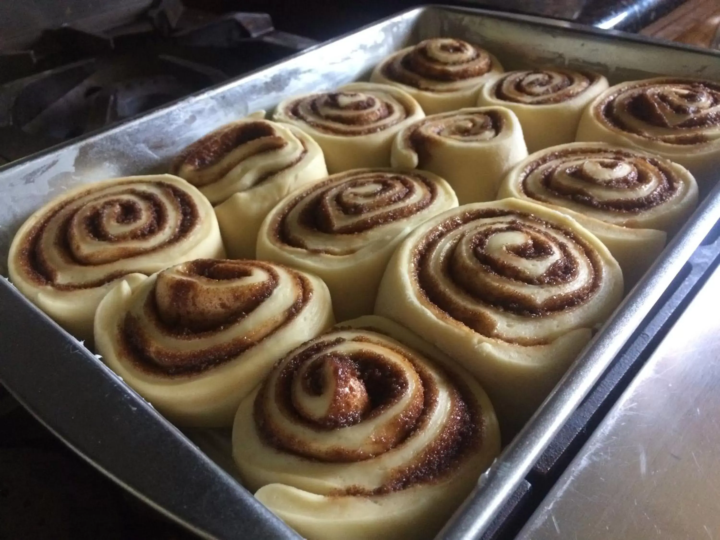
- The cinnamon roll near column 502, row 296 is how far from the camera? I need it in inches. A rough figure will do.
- I'd estimate 12 inches.
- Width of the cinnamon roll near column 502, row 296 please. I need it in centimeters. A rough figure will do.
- Just about 7 centimeters.
